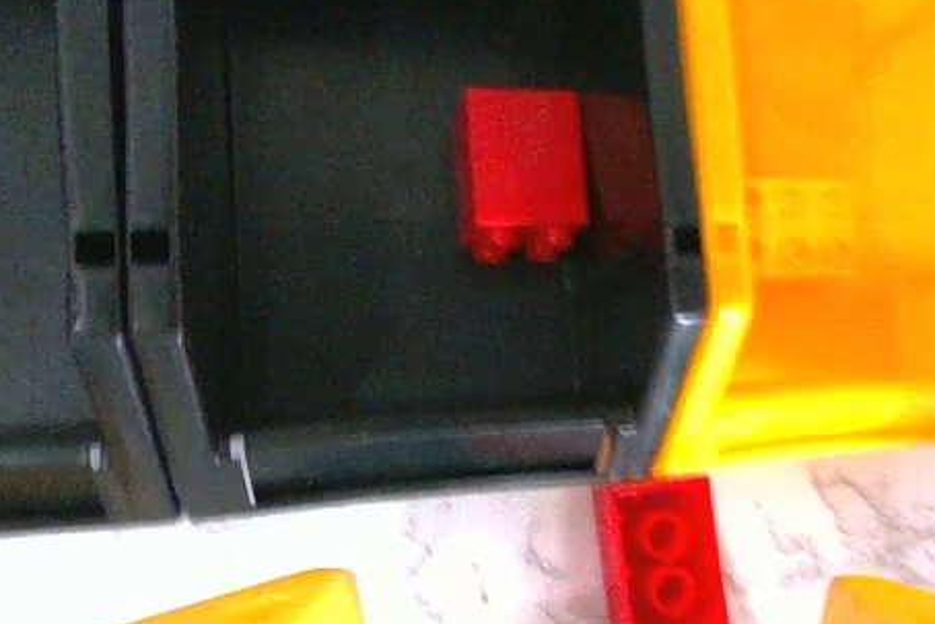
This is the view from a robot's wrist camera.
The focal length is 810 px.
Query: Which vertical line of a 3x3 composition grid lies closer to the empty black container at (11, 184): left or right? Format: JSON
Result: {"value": "left"}
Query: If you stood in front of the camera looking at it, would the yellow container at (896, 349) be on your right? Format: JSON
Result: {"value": "no"}
